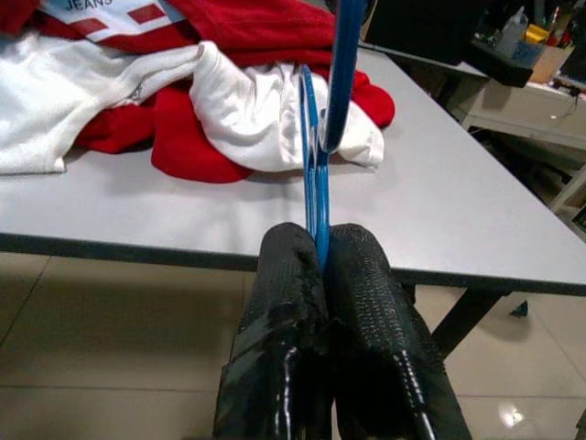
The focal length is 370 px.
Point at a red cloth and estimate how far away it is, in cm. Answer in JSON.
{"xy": [184, 153], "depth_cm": 27.0}
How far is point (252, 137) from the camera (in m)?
0.269
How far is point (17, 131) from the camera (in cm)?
23.5
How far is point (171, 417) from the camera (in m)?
0.813
